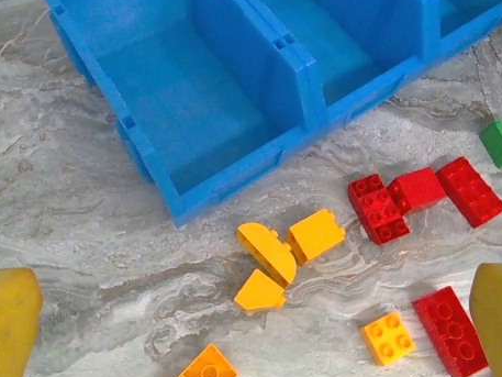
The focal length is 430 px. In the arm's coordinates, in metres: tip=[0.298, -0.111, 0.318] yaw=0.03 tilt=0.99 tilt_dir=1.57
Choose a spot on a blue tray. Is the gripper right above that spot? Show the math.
Blue tray: at (297, 73)
Spot straight below the gripper: (236, 362)
Gap right in the image ≈ 0.045 m
Gap up in the image ≈ 0.208 m
Image right, in the arm's axes = (cos(yaw), sin(yaw)) = (cos(0.03), sin(0.03)) = (1.000, 0.030)
Image up, in the arm's axes = (-sin(yaw), cos(yaw)) = (-0.030, 1.000)
Move = gap right * image right + gap up * image up = 0.045 * (1.000, 0.030) + 0.208 * (-0.030, 1.000) = (0.039, 0.209) m
New position = tip + move = (0.298, -0.111) + (0.039, 0.209) = (0.337, 0.098) m
Length of the move = sqrt(0.039^2 + 0.209^2) = 0.213 m
Lined up (within 0.02 m)? 0.213 >= 0.02, so no
